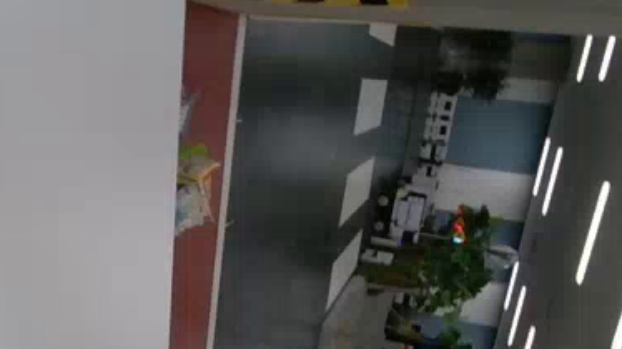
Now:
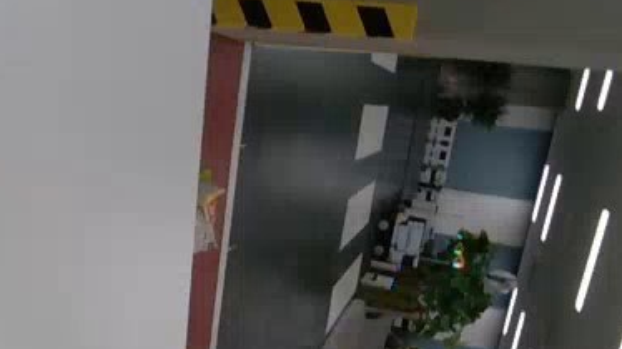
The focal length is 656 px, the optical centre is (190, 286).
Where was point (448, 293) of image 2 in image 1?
[448, 268]
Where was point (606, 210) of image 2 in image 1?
[606, 182]
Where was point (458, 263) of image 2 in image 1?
[458, 238]
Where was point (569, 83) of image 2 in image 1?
[570, 54]
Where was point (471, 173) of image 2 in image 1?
[471, 148]
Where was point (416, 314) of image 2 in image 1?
[417, 290]
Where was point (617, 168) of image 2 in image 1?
[619, 140]
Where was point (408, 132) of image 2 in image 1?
[407, 106]
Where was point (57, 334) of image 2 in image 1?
[30, 289]
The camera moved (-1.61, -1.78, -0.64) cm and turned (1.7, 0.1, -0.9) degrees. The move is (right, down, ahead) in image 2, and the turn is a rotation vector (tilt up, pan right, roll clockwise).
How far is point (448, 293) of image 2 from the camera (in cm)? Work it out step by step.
Match in image 1: (448, 268)
Lens distortion: small
With the camera's turn undone = (448, 268) rotated by (-1.7, -0.1, 0.9) degrees = (447, 292)
Shift in x = 447 - 448 = -1 px, too small to triangulate
Depth by eye ≈ 902.2 cm
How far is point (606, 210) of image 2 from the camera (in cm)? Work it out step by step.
Match in image 1: (606, 182)
Lens distortion: small
With the camera's turn undone = (606, 182) rotated by (-1.7, -0.1, 0.9) degrees = (604, 208)
Shift in x = 604 - 606 = -2 px, too small to triangulate
Depth by eye ≈ 704.2 cm
